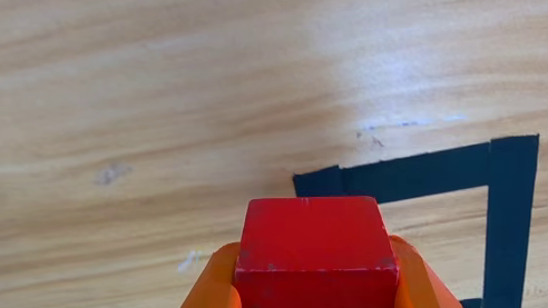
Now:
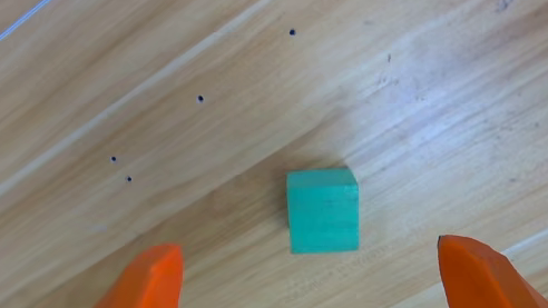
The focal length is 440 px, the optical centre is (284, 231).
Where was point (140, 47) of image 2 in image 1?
out of view
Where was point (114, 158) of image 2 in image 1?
out of view
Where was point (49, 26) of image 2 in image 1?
out of view
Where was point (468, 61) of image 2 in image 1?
[61, 224]
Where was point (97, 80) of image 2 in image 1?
out of view
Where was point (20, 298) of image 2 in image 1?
out of view
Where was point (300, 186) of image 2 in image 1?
out of view
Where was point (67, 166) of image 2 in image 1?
out of view
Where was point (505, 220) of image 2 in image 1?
out of view
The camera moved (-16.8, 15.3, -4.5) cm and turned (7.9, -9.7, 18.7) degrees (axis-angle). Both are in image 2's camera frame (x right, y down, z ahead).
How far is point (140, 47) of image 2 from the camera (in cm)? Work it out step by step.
Same point in image 1: out of view, so can't triangulate
Estimated depth ~ 25.7 cm
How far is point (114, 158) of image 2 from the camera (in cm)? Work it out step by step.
Same point in image 1: out of view, so can't triangulate
Estimated depth ~ 28.3 cm
